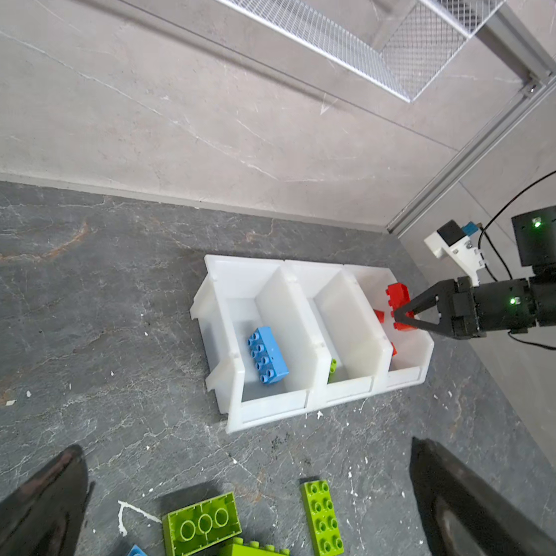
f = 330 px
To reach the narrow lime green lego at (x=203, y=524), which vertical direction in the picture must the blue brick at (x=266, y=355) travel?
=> down
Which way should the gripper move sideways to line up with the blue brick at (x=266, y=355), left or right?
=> right
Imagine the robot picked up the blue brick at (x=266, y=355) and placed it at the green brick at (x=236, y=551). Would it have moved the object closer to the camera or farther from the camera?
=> closer
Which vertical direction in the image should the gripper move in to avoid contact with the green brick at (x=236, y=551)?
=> up
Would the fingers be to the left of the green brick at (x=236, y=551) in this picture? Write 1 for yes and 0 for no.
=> 0
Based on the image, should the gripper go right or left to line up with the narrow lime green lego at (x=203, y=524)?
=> left
